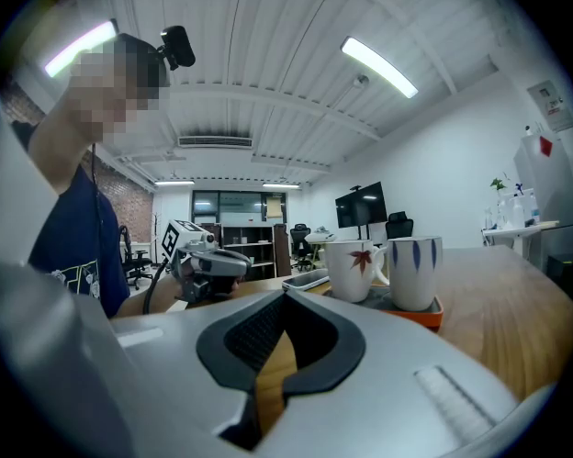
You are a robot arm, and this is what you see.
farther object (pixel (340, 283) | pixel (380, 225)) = Pixel (380, 225).
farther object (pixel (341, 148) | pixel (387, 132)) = Pixel (341, 148).
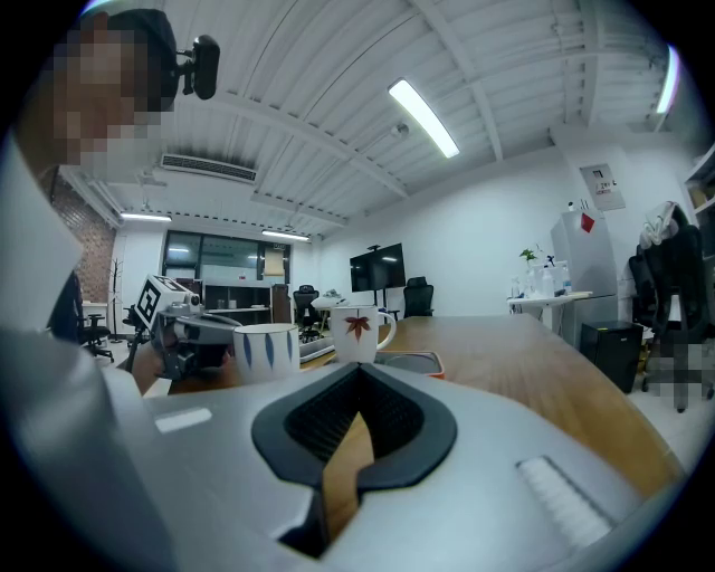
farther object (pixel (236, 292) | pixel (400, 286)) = Pixel (400, 286).
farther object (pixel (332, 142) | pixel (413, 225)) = Pixel (413, 225).
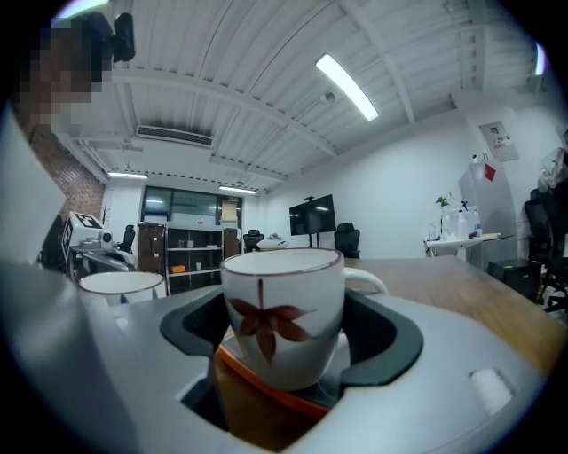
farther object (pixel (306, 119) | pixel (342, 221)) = Pixel (342, 221).
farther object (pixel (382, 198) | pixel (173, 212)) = Pixel (173, 212).
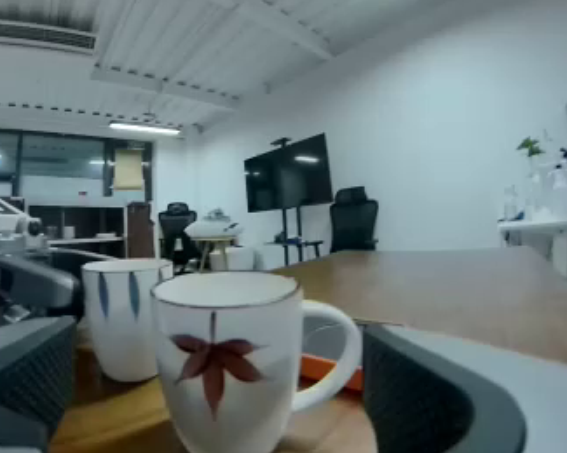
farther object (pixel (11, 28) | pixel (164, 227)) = Pixel (164, 227).
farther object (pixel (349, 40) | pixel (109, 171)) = Pixel (109, 171).
